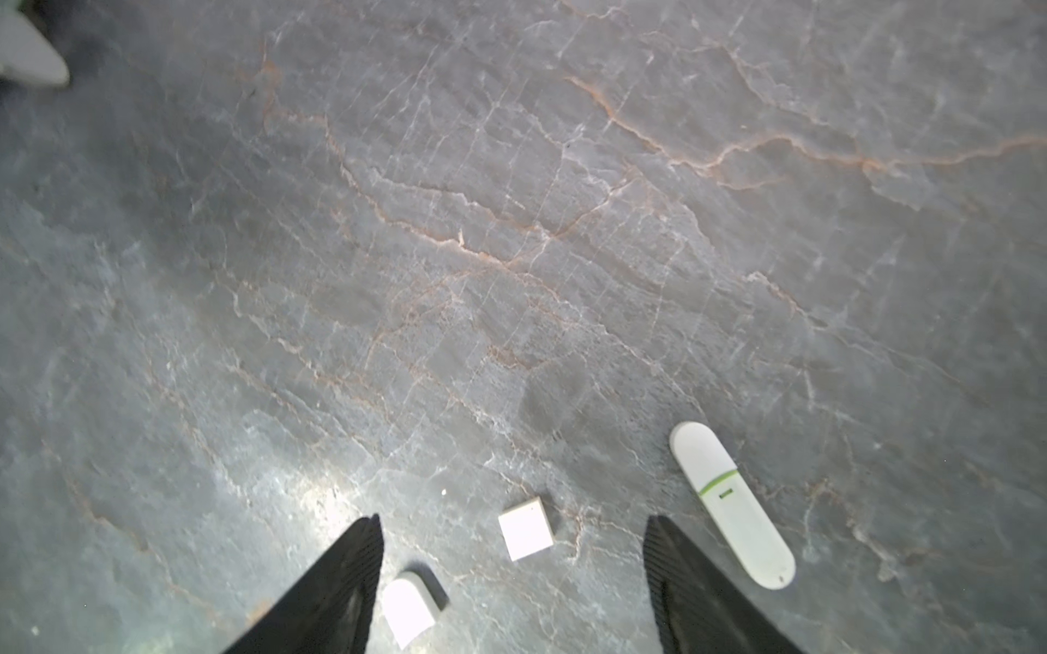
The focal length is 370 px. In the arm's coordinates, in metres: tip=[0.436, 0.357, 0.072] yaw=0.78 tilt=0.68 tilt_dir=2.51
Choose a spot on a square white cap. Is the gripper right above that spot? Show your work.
Square white cap: at (525, 528)
Where the gripper would land: (532, 485)
Offset right in the picture ~ -0.002 m
Offset up in the picture ~ -0.013 m
Picture right, in the arm's axes = (cos(yaw), sin(yaw)) = (cos(0.78), sin(0.78)) = (0.711, 0.703)
Picture up, in the arm's axes = (-sin(yaw), cos(yaw)) = (-0.703, 0.711)
Move = offset right * picture right + offset up * picture up = -0.002 * (0.711, 0.703) + (-0.013) * (-0.703, 0.711) = (0.008, -0.011) m
Goal = tip + move = (0.436, 0.357) + (0.008, -0.011) = (0.444, 0.346) m
Length of the move = sqrt(0.008**2 + (-0.011)**2) = 0.014 m
Lined up (within 0.02 m)? 0.014 < 0.02, so yes
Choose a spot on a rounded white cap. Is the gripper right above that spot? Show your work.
Rounded white cap: at (407, 611)
Where the gripper would land: (532, 485)
Offset right in the picture ~ -0.049 m
Offset up in the picture ~ -0.044 m
Picture right, in the arm's axes = (cos(yaw), sin(yaw)) = (cos(0.78), sin(0.78)) = (0.711, 0.703)
Picture up, in the arm's axes = (-sin(yaw), cos(yaw)) = (-0.703, 0.711)
Move = offset right * picture right + offset up * picture up = -0.049 * (0.711, 0.703) + (-0.044) * (-0.703, 0.711) = (-0.004, -0.066) m
Goal = tip + move = (0.436, 0.357) + (-0.004, -0.066) = (0.432, 0.291) m
Length of the move = sqrt((-0.004)**2 + (-0.066)**2) = 0.066 m
Lined up (within 0.02 m)? 0.066 >= 0.02, so no
